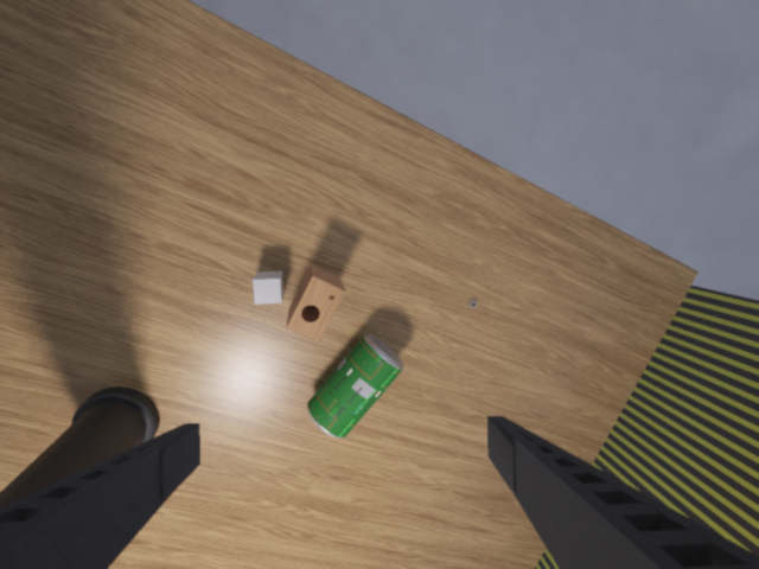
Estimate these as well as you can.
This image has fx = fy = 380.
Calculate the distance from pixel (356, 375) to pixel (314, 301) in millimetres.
109 mm
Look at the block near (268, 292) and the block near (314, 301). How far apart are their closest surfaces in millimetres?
14 mm
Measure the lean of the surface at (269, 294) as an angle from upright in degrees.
90 deg
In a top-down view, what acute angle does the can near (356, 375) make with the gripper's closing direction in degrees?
48 deg
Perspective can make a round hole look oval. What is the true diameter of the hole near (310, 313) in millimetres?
20 mm
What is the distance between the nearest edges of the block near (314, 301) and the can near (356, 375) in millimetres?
52 mm
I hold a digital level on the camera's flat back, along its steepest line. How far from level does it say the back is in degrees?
17 deg
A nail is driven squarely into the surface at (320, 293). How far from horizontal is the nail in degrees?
90 deg
